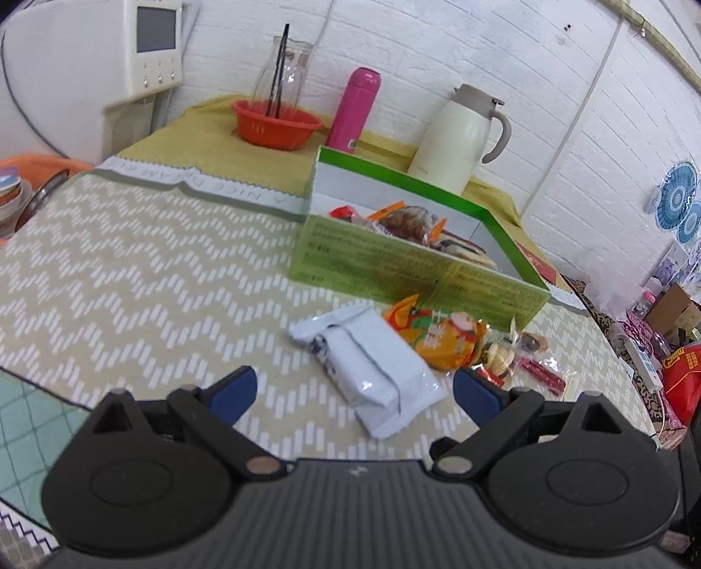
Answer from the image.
**Question:** what depth is pixel (465, 283) at
Give it in centimeters.
**Answer:** 30.4

**Question:** how far is it pixel (465, 283) to pixel (277, 157)
Give it in centimeters.
**Answer:** 39.2

**Question:** Which of these two is further from the camera: pixel (310, 65), pixel (108, 191)?
**Answer:** pixel (310, 65)

**Question:** distance camera pixel (325, 298)
Give it in centimeters.
**Answer:** 28.8

**Question:** How far is pixel (541, 290) from where the picture was taken, in centimeters?
**Answer:** 32.0

